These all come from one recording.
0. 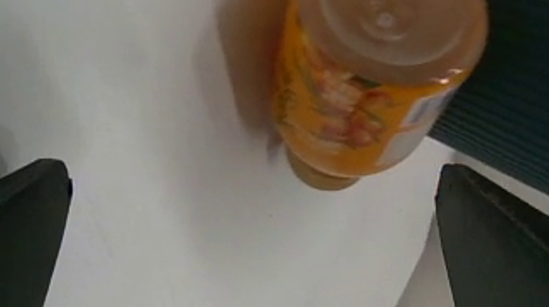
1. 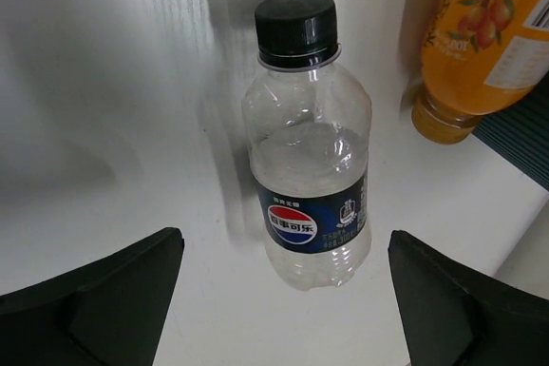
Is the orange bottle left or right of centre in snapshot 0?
Right
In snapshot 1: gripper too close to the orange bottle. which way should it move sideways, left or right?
Left
